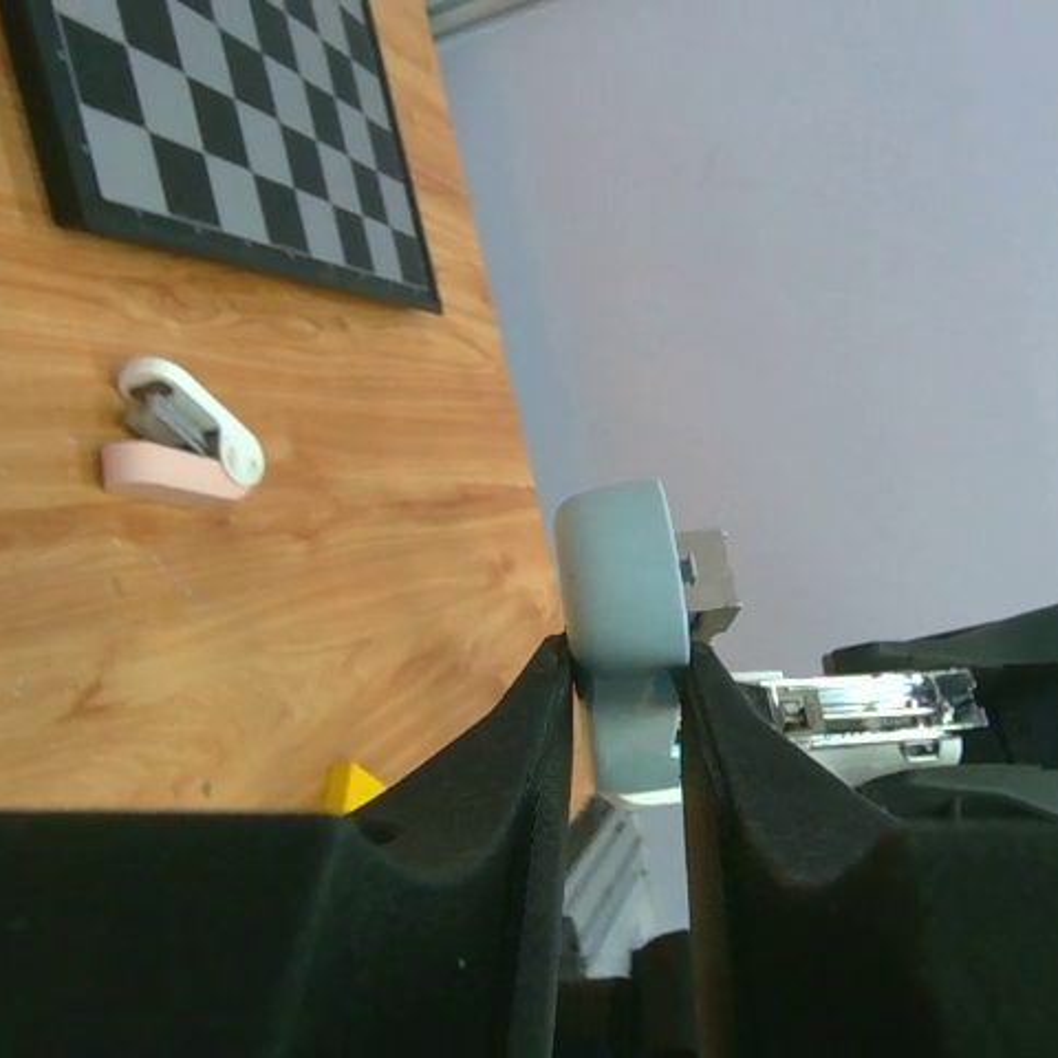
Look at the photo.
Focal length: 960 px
The smaller pink-tipped stapler has a width of 5.4 cm.
The smaller pink-tipped stapler sits 37.4 cm from the camera.
